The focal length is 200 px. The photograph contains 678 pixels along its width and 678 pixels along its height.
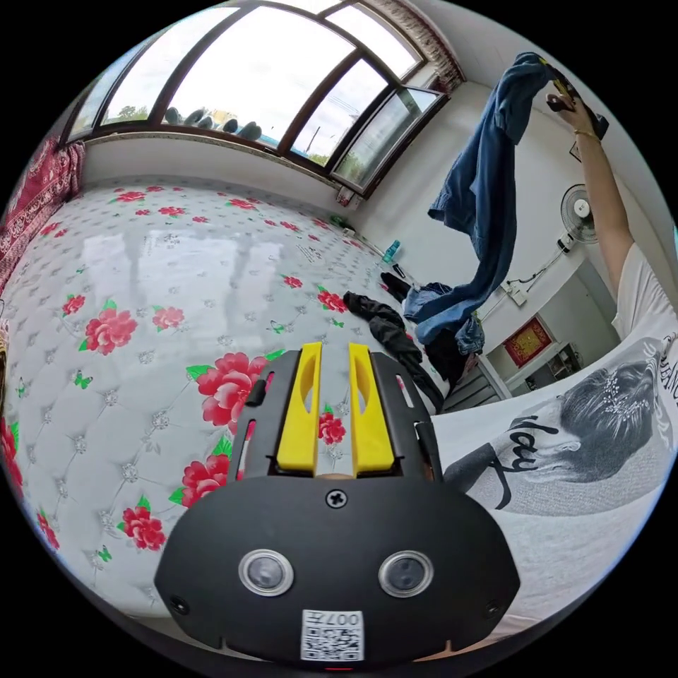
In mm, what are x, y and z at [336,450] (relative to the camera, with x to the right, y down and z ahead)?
(-8, 211, 357)

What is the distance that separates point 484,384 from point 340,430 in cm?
151.0

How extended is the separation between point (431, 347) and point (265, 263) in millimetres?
811

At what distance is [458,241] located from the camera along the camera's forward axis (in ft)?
4.238

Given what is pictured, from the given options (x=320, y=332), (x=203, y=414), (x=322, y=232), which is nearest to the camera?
(x=203, y=414)

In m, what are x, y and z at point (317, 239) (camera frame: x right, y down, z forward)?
(-0.145, -0.658, 1.145)

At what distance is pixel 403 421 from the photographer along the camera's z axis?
0.074 metres

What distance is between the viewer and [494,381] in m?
1.283

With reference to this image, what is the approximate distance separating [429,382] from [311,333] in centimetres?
45.9

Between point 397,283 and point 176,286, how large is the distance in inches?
44.59

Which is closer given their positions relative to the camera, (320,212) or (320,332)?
(320,332)

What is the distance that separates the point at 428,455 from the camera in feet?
0.203

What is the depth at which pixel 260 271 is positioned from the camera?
61.5cm

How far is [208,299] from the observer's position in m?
0.425

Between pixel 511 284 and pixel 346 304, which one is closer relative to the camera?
pixel 346 304

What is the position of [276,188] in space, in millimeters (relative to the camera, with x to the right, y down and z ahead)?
(-514, -1250, 1248)

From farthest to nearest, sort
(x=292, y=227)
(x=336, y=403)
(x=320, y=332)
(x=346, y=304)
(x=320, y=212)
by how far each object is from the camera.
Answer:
1. (x=320, y=212)
2. (x=292, y=227)
3. (x=346, y=304)
4. (x=320, y=332)
5. (x=336, y=403)

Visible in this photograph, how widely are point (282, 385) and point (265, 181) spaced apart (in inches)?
68.38

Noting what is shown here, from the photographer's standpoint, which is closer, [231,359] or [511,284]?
[231,359]

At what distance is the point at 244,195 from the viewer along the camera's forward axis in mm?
1078

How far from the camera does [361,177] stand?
4.501 feet

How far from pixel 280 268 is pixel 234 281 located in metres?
0.215

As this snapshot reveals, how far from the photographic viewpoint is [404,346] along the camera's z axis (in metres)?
0.701
